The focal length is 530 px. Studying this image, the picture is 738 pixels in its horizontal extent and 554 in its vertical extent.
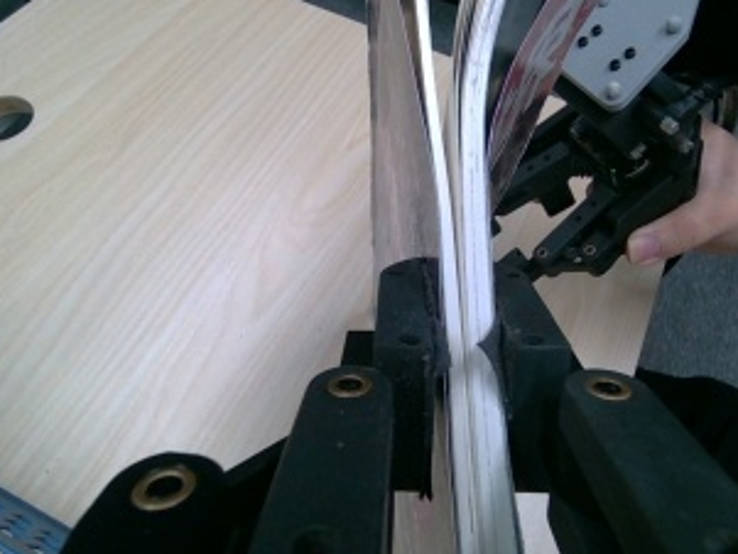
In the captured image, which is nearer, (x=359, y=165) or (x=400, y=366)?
(x=400, y=366)

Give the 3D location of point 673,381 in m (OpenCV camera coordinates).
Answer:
(0.247, 0.085, 0.414)

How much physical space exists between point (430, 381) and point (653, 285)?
1.177ft

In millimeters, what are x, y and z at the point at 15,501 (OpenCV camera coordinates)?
(-191, 122, 299)

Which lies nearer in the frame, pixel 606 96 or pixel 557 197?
pixel 606 96

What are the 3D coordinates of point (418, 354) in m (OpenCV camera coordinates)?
(0.007, 0.012, 0.079)

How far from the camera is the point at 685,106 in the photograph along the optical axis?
0.738 ft

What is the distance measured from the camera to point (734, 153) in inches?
10.12

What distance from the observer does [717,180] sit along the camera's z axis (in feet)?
0.82

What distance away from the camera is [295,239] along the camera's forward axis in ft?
1.29

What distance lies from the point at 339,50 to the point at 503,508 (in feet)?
1.59

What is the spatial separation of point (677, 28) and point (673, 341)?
1.04 metres

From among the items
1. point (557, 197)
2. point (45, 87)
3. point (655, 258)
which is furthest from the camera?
point (45, 87)

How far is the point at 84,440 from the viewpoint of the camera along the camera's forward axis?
32.4 cm

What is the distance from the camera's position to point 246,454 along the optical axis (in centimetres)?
31.9

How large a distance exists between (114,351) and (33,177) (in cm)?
16.7

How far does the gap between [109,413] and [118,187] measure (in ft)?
0.57

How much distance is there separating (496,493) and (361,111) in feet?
1.38

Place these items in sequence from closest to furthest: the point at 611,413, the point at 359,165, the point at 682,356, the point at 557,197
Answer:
the point at 611,413 → the point at 557,197 → the point at 359,165 → the point at 682,356

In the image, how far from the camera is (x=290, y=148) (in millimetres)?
433

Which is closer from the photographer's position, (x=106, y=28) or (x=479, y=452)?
(x=479, y=452)

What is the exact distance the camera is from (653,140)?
0.773 ft

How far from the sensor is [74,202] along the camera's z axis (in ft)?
1.33
